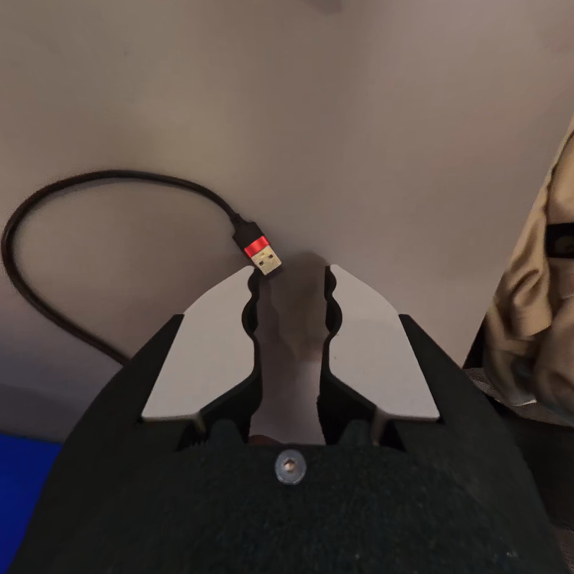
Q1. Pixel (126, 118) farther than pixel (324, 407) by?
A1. About 5.6 cm

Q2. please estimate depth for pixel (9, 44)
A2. About 12.6 cm

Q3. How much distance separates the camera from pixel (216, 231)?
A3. About 14.4 cm

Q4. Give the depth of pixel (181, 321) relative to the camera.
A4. About 9.1 cm

